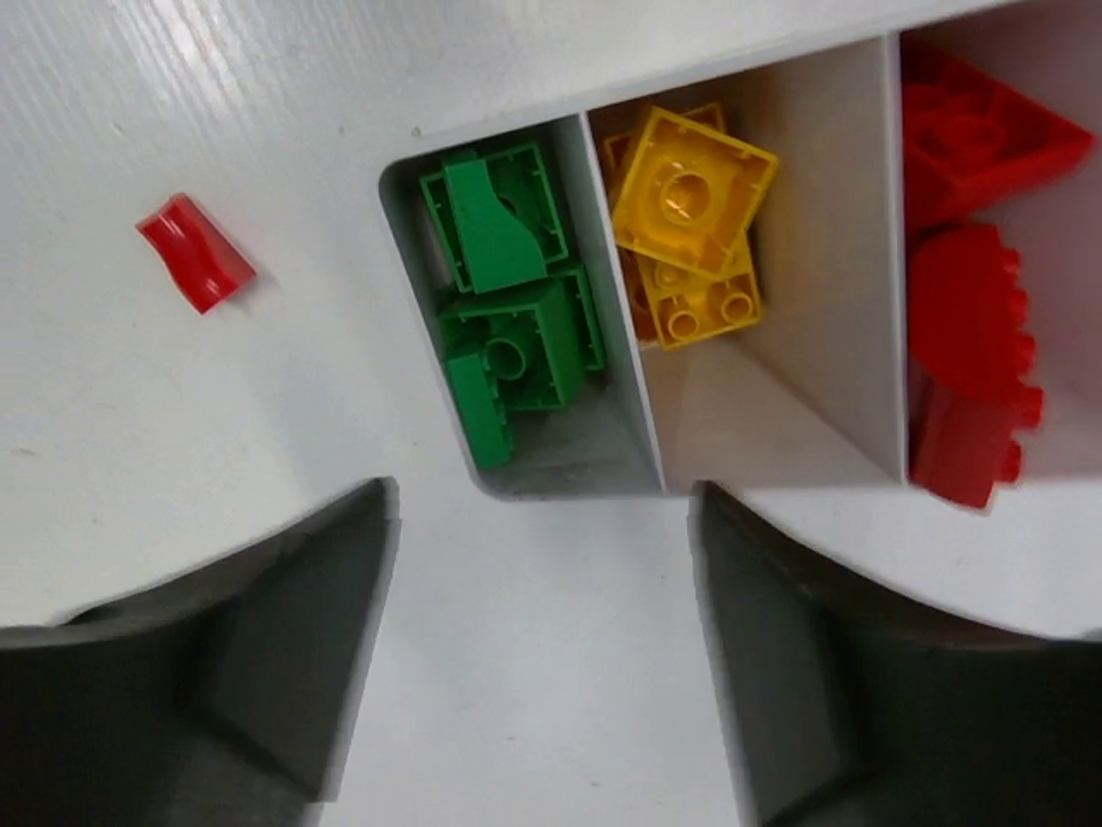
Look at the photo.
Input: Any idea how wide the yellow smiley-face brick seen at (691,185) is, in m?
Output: roughly 0.034 m
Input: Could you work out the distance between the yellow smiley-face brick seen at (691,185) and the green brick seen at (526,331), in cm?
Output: roughly 5.9 cm
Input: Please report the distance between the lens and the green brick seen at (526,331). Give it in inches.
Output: roughly 7.4 in
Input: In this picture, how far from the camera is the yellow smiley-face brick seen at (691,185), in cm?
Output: roughly 16.1 cm
